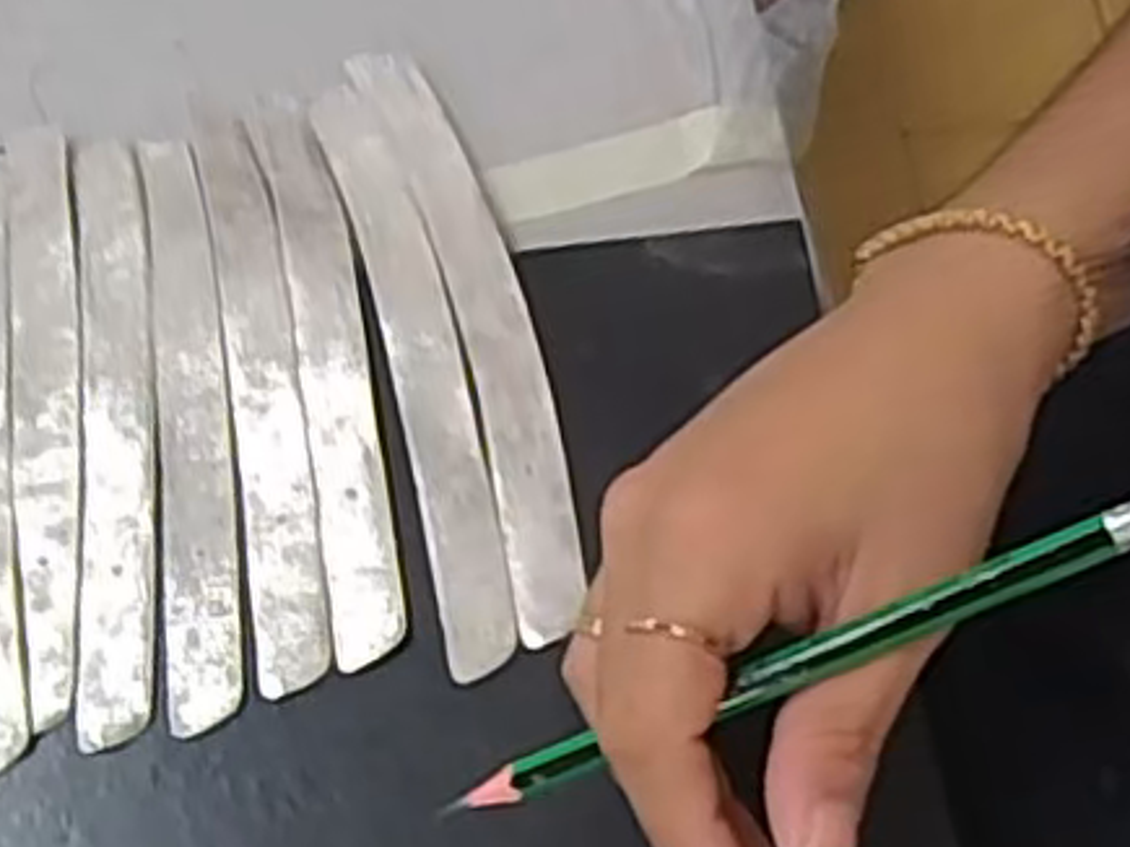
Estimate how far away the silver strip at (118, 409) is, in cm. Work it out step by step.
Edges: (114, 141), (114, 747)
True size ≈ 16.3 cm
Size in pixels = 747 − 141 = 606 px
Focal length ≈ 1510 px
Depth = focal length × true size ÷ size in pixels = 1510 × 16.3 ÷ 606 = 40.6 cm
